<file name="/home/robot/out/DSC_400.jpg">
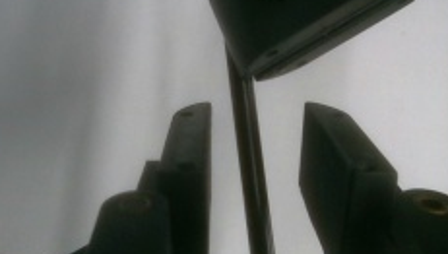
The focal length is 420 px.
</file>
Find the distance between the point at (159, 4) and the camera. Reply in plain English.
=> It's about 6 inches away.
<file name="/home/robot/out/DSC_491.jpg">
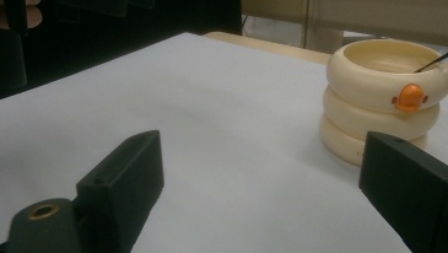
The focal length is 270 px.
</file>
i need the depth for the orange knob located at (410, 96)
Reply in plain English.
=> The depth is 8 inches.
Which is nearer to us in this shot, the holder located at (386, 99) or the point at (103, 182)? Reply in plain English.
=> The nearer one is the point at (103, 182).
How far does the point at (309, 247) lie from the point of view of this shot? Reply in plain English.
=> About 8 inches from the camera.
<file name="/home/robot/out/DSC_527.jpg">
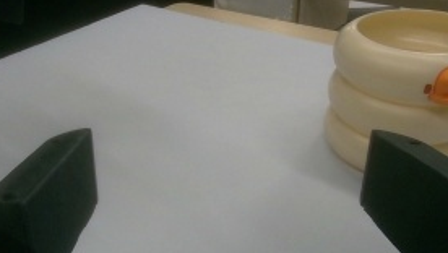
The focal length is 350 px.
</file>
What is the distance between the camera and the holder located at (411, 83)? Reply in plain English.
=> 8 inches or so.
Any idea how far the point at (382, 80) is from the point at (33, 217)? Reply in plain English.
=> Straight line: 8 inches.
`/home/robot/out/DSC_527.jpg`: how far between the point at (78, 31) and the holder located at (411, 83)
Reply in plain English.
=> I get 19 inches.
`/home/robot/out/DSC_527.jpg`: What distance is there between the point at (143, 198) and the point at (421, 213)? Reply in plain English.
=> approx 8 inches
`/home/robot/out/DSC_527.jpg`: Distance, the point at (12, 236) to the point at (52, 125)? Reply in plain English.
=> Roughly 12 inches in a straight line.
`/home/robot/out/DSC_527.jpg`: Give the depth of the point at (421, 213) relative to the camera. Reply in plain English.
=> Approximately 3 inches.
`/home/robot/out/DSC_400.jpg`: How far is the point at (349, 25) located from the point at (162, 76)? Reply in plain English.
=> The distance is about 3 inches.
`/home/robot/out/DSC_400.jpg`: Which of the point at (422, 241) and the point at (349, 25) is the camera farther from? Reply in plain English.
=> Looks like the point at (349, 25).
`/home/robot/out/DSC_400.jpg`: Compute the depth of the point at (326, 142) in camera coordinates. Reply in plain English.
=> Around 4 inches.
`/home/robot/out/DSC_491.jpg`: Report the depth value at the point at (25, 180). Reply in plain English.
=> Somewhere near 11 inches.
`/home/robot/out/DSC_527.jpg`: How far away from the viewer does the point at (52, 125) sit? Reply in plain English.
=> 13 inches or so.
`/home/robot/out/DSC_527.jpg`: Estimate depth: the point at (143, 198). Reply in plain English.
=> Looks like 10 inches.
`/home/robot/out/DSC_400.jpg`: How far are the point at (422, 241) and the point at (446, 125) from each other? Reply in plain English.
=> Around 17 inches, point to point.
